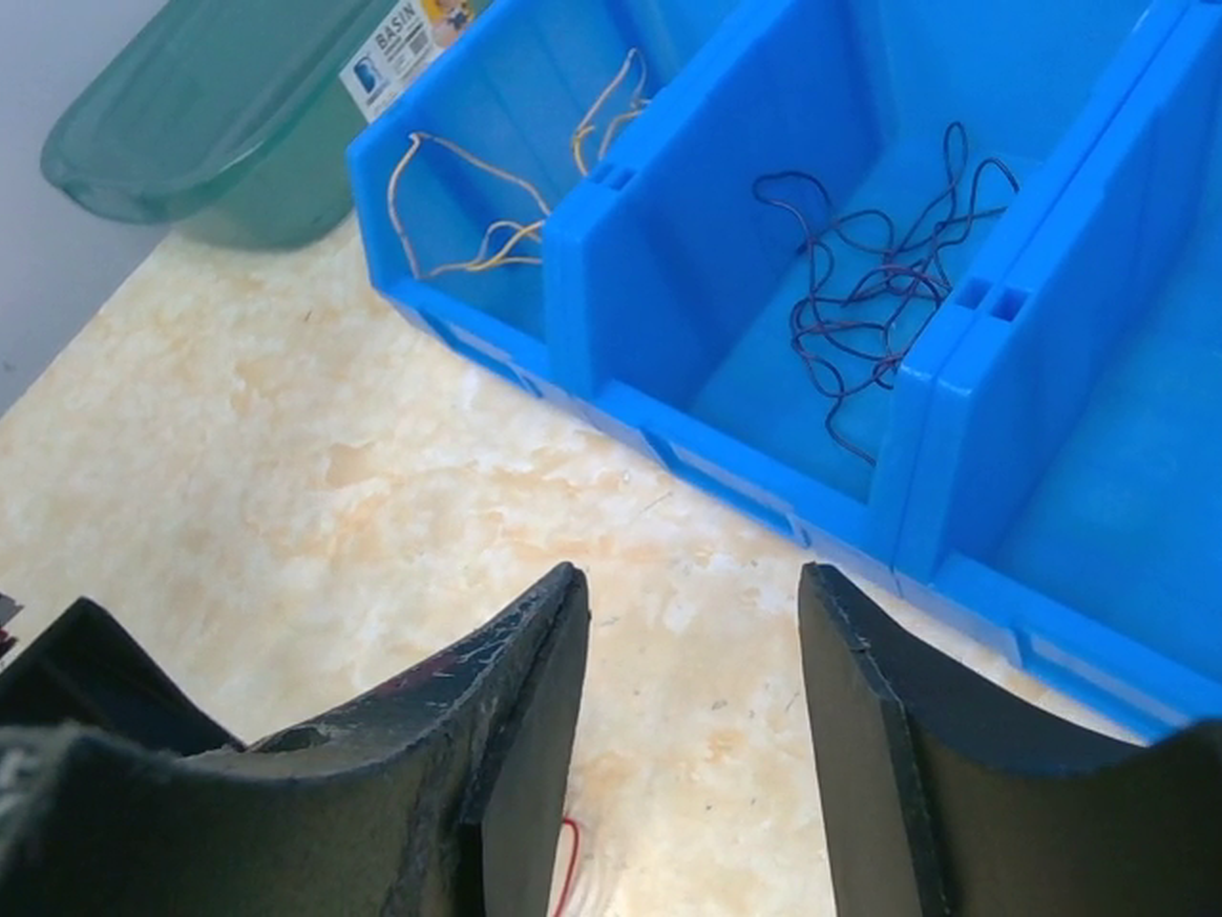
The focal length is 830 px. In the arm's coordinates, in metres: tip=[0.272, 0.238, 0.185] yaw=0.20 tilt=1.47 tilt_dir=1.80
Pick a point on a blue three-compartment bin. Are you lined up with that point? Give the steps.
Blue three-compartment bin: pixel (1186, 476)
Spot straight below the gripper: (856, 788)
Offset right in the picture ≈ 0.132 m
Offset up in the picture ≈ 0.096 m
Picture right, in the arm's axes = (cos(yaw), sin(yaw)) = (cos(0.20), sin(0.20)) = (0.980, 0.199)
Picture up, in the arm's axes = (-sin(yaw), cos(yaw)) = (-0.199, 0.980)
Move = offset right · picture right + offset up · picture up = 0.132 · (0.980, 0.199) + 0.096 · (-0.199, 0.980) = (0.110, 0.120) m
Target = tip + move = (0.272, 0.238) + (0.110, 0.120) = (0.382, 0.358) m
Distance to move = √(0.110² + 0.120²) = 0.163 m
Lined up (within 0.02 m)? 0.163 ≥ 0.02, so no
